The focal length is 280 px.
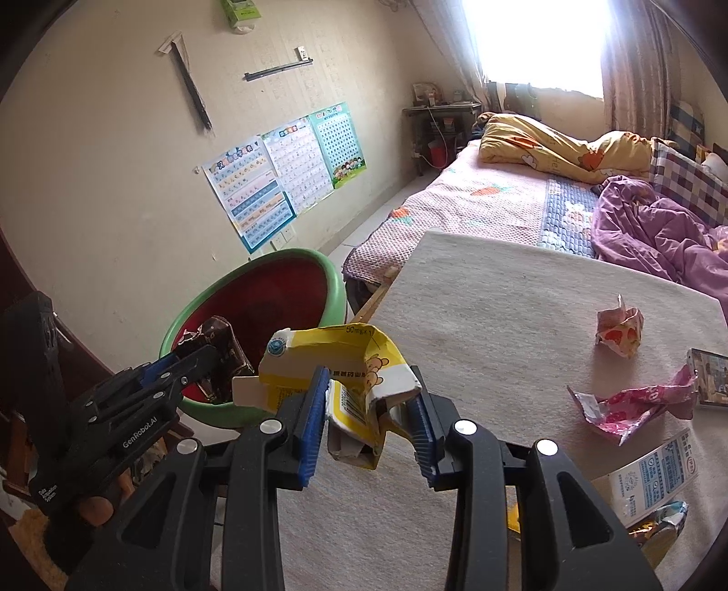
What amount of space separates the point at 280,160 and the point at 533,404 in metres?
1.660

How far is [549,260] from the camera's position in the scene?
0.988 feet

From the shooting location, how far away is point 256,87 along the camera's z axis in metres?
1.108

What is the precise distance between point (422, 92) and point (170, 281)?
8.974 feet

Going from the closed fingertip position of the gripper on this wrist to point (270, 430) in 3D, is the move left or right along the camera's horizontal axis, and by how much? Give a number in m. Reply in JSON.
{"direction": "left", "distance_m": 0.029}

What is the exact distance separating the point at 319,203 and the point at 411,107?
5.058ft

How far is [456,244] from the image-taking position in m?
0.367

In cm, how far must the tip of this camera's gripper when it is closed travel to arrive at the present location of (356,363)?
1.0

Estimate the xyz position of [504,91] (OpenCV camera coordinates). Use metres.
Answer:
(1.268, -1.942, 1.730)

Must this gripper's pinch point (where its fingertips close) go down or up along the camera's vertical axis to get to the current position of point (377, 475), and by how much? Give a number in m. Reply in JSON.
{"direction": "down", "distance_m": 0.100}

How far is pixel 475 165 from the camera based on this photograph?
4.475ft

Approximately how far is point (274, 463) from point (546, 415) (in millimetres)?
221

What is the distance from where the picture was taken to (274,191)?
146.5 centimetres

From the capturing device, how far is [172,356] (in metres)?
0.175

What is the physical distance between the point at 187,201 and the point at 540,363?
1.438m

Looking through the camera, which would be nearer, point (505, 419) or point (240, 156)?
point (505, 419)

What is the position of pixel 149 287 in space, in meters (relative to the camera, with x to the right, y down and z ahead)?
(-1.019, -0.087, 1.046)

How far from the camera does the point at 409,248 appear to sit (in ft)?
3.018

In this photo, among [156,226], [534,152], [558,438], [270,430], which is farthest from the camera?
[534,152]

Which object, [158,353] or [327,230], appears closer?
[158,353]

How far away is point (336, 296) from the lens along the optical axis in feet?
0.867

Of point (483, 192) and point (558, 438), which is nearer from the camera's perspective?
point (558, 438)

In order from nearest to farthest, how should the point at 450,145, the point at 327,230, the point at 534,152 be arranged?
the point at 534,152, the point at 327,230, the point at 450,145

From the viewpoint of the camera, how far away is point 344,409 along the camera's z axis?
0.102 m

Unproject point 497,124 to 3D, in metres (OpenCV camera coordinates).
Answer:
(0.840, -1.137, 1.338)

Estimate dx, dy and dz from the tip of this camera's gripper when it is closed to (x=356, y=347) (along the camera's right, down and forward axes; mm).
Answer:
(-5, -17, 4)

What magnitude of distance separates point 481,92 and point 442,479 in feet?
9.459
